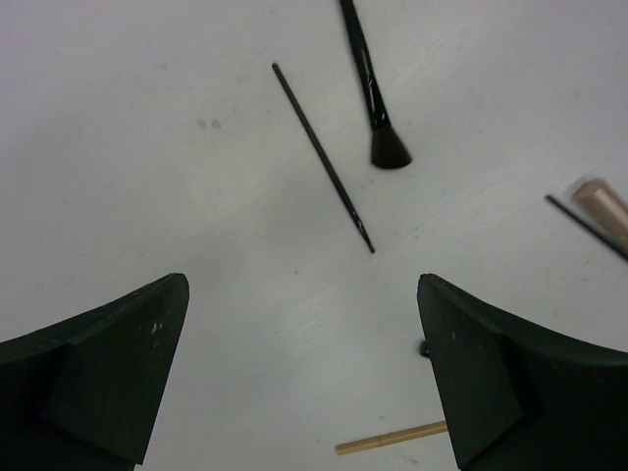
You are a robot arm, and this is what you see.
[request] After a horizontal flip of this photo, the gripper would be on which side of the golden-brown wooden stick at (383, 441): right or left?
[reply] right
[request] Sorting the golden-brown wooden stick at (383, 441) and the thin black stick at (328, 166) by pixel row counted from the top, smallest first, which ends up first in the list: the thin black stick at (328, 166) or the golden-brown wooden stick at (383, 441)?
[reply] the thin black stick
